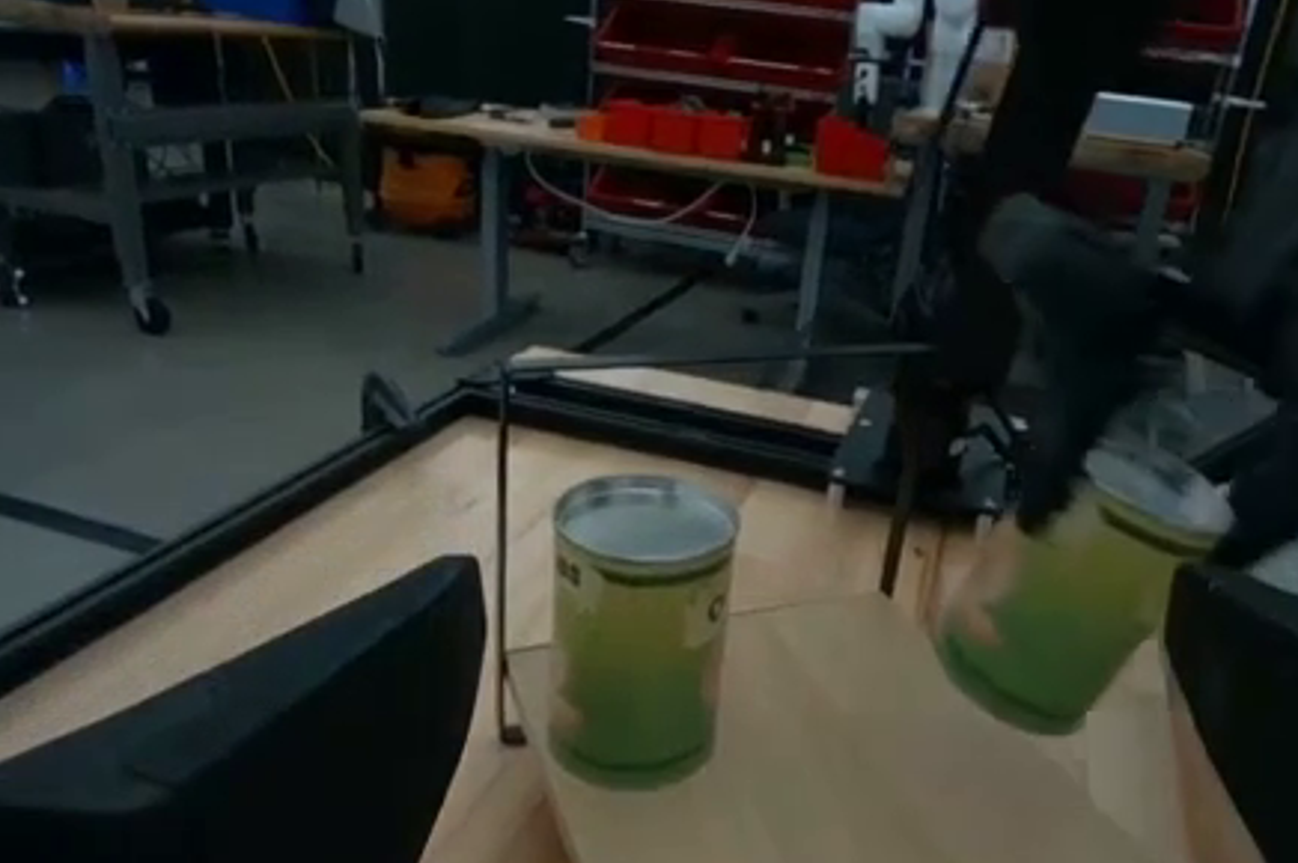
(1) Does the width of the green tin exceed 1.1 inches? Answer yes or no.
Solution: yes
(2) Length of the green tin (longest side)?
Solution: about 4.4 inches
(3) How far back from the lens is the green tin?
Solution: about 13.1 inches
